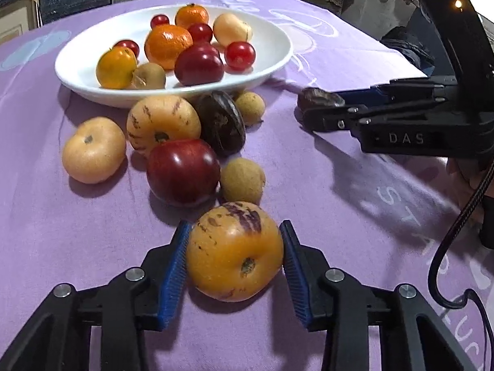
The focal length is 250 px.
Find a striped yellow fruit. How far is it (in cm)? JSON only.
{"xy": [163, 124], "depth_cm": 14.0}
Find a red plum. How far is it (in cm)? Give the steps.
Position in the image: (182, 172)
Edges: (146, 172), (220, 172)
Size in pixels = 220 - 146 = 74 px
Actual size: about 3.9 cm
Distance from the camera = focal length * actual size / size in pixels = 250 * 3.9 / 74 = 13.2 cm
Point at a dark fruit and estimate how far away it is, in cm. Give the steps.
Position in the image: (220, 128)
Edges: (201, 129), (242, 119)
Size in pixels = sqrt((242 - 201)^2 + (129 - 119)^2) = 42 px
Actual size: about 2.6 cm
Distance from the camera = focal length * actual size / size in pixels = 250 * 2.6 / 42 = 15.5 cm
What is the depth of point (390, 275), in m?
0.123
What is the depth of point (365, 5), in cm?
130.5
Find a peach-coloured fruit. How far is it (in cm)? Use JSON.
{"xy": [94, 150], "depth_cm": 13.4}
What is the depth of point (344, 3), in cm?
145.0
